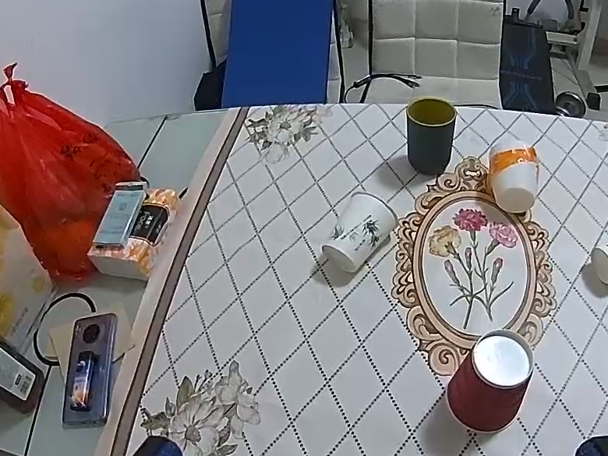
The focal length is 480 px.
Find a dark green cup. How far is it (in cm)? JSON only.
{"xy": [429, 133], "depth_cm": 65.5}
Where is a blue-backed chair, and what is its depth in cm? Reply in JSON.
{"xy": [280, 44], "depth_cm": 118.7}
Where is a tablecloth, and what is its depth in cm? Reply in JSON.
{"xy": [295, 363], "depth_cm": 57.1}
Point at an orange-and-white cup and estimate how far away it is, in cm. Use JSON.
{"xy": [514, 176], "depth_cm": 64.0}
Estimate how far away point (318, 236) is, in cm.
67.3
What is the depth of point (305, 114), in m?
0.829
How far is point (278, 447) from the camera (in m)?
0.517
